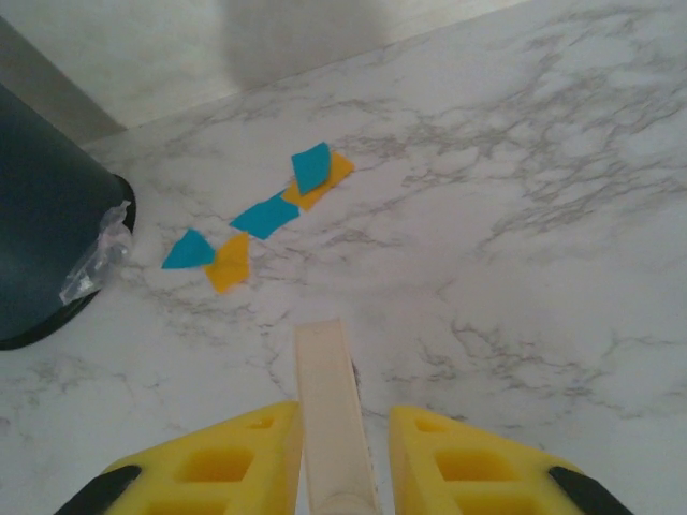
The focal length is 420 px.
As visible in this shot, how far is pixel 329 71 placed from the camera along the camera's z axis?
0.475 meters

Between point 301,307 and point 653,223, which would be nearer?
point 653,223

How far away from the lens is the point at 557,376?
0.804 ft

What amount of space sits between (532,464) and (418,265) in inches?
9.95

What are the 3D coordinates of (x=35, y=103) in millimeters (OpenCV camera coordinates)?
(-396, -203, 539)

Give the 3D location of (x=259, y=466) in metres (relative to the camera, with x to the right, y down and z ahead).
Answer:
(-0.013, 0.031, 0.064)

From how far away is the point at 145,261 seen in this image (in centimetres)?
42.7

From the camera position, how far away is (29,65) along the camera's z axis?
0.490m

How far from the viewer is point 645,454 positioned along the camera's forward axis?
0.214m

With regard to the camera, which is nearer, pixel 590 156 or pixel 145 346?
pixel 590 156

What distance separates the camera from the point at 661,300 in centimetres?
24.5

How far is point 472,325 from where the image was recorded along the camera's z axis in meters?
0.277

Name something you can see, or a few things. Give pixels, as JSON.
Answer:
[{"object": "brush handle", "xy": [331, 398]}]

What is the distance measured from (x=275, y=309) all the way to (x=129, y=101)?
1.244 feet

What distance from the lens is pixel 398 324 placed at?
0.973ft
